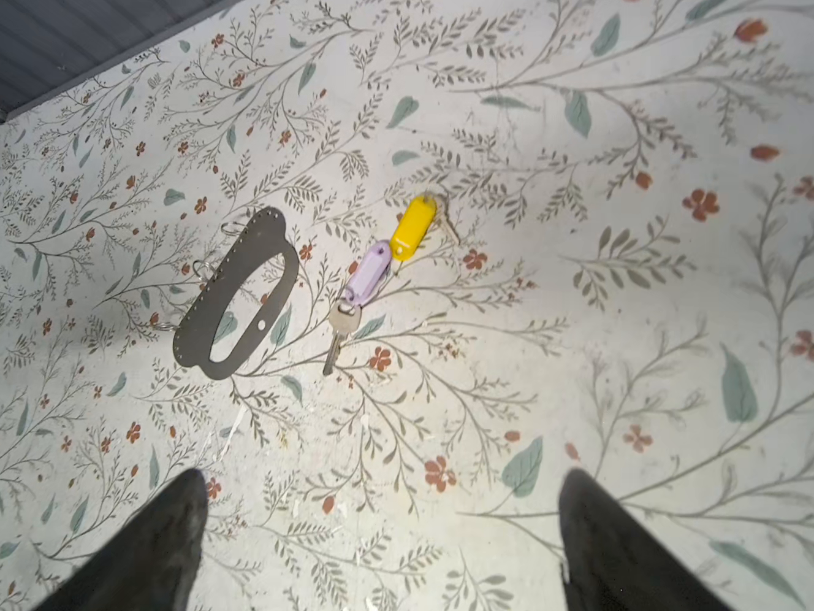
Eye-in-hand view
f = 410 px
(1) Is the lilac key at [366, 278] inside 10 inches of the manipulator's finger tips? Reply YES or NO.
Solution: YES
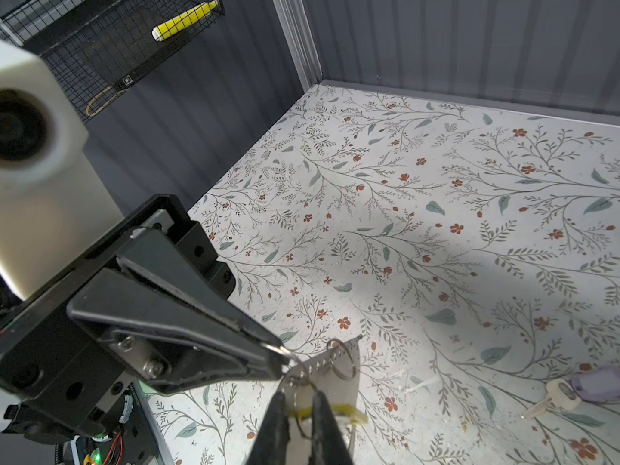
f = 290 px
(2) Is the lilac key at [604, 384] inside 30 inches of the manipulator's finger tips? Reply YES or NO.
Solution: YES
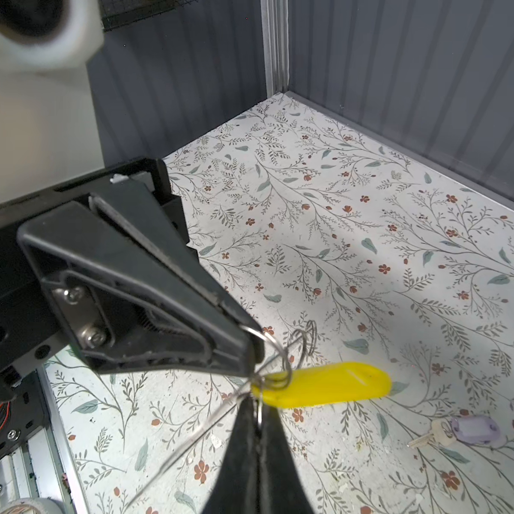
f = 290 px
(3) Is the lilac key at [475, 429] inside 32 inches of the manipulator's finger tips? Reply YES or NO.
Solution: YES
